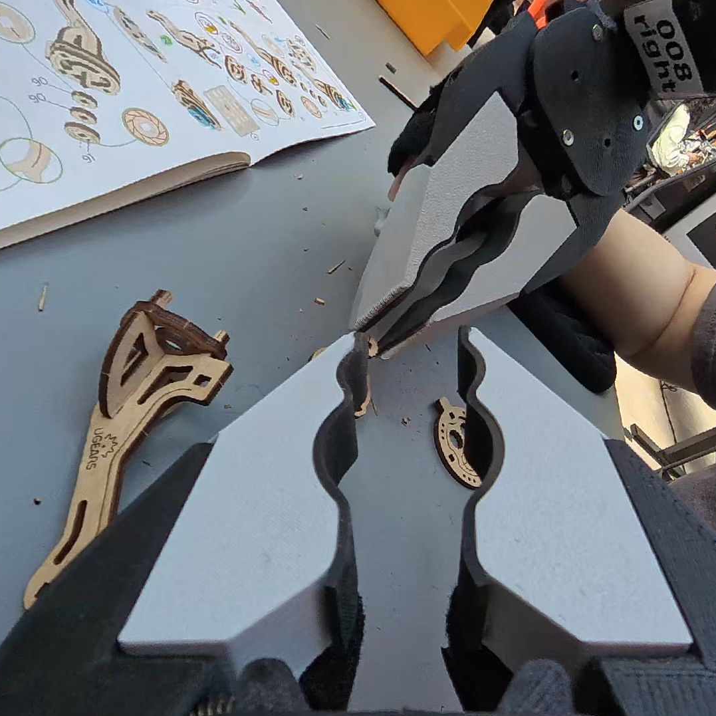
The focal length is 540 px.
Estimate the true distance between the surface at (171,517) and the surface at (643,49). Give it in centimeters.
24.0 cm
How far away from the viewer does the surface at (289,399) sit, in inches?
4.2 in
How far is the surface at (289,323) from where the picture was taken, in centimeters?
21.9 cm
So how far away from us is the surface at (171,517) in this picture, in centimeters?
8.2 cm
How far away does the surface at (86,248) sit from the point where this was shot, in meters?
0.177 m
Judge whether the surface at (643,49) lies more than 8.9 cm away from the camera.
Yes
